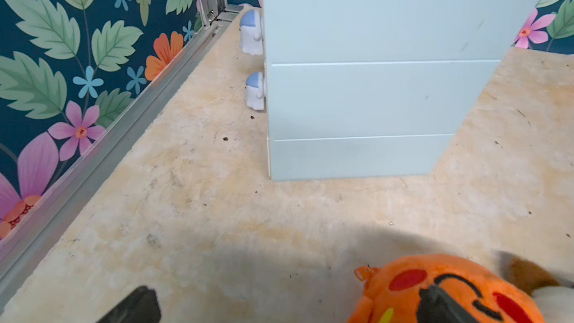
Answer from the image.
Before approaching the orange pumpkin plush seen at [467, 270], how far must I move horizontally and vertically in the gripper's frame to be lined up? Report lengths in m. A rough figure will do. 0.09 right, 0.03 down
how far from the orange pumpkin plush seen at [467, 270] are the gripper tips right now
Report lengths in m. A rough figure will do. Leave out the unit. 0.10
